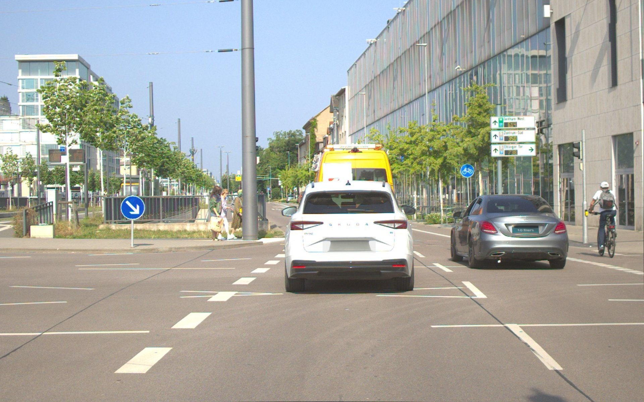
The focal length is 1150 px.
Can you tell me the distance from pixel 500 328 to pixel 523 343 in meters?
1.07

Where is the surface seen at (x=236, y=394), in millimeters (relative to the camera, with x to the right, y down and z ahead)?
(-610, 1436, 8401)

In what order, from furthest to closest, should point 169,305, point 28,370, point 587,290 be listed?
point 587,290, point 169,305, point 28,370

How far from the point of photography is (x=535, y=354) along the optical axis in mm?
10282

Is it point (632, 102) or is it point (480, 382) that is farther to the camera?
point (632, 102)

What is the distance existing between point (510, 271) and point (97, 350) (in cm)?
1136

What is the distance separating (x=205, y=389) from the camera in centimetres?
859

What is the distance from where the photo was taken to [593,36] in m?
47.5

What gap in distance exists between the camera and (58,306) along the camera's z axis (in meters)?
14.7

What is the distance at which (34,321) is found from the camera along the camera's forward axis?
12.9 meters

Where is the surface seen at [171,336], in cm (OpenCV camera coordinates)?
(-149, 140, 1152)

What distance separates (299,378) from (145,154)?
62.4 metres

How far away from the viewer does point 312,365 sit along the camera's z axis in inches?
385

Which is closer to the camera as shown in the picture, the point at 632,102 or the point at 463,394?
the point at 463,394

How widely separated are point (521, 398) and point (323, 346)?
2987 mm

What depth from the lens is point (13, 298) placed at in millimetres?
15684

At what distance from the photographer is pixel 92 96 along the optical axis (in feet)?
135

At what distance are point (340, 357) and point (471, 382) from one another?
159cm

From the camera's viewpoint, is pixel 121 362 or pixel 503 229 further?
pixel 503 229

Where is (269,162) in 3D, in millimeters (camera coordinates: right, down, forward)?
(-1552, -1061, 35422)

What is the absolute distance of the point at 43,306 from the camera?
14.7 meters

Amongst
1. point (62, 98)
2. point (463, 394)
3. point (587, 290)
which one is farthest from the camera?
point (62, 98)

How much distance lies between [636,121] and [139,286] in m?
28.9
